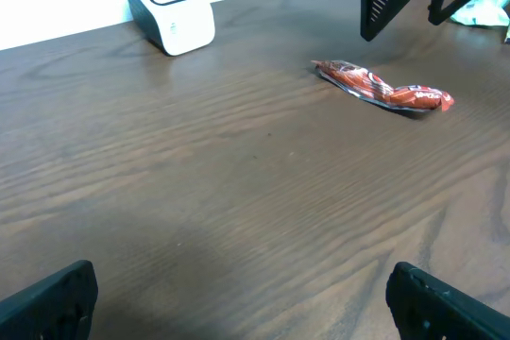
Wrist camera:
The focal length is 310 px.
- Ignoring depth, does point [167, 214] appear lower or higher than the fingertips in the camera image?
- In the camera image, point [167, 214] appears higher than the fingertips.
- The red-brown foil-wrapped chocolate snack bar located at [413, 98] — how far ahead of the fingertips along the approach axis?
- I'd say 28.1cm.
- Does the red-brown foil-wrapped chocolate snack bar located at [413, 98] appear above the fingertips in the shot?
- Yes.
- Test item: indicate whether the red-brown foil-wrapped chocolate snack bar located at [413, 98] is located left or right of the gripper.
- Should be right.
